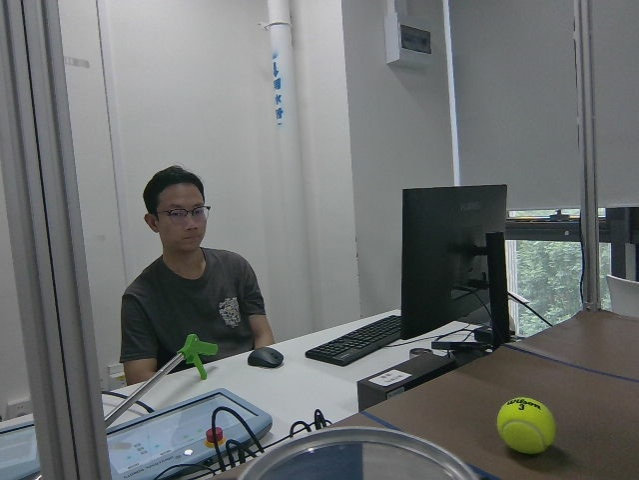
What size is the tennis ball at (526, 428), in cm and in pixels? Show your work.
Actual span ≈ 6.7 cm
Opposite edges: (526, 397), (526, 453)
Span in pixels = 453 − 397 = 56 px
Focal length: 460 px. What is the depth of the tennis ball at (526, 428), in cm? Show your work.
Distance = focal length × actual span / span in pixels = 460 × 6.7 / 56 = 55.0 cm
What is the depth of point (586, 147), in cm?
111.7
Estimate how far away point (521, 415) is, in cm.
57.8
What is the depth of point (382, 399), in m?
0.89
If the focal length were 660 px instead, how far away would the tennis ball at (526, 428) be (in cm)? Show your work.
Distance = focal length × actual span / span in pixels = 660 × 6.7 / 56 = 79.0 cm
